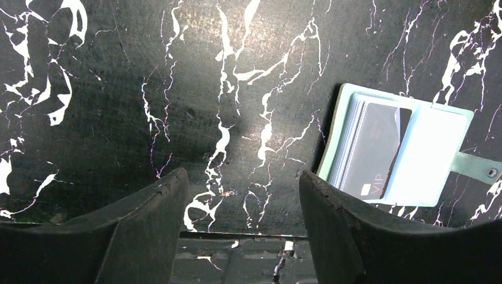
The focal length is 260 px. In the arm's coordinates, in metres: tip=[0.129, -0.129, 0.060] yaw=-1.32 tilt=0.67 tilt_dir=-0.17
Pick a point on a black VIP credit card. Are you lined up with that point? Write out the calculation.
Black VIP credit card: pixel (384, 119)
Where the gripper would land if it went straight down: (224, 151)
Error right in the picture ≈ 0.131 m
Error up in the picture ≈ 0.020 m
Picture right, in the arm's axes = (cos(yaw), sin(yaw)) = (cos(-1.32), sin(-1.32)) = (0.248, -0.969)
Picture up, in the arm's axes = (-sin(yaw), cos(yaw)) = (0.969, 0.248)
Move = error right × picture right + error up × picture up = 0.131 × (0.248, -0.969) + 0.020 × (0.969, 0.248) = (0.052, -0.122) m
Target = tip + move = (0.129, -0.129) + (0.052, -0.122) = (0.181, -0.251) m
Length of the move = √(0.052² + (-0.122)²) = 0.133 m
Lined up (within 0.02 m)? 0.133 ≥ 0.02, so no
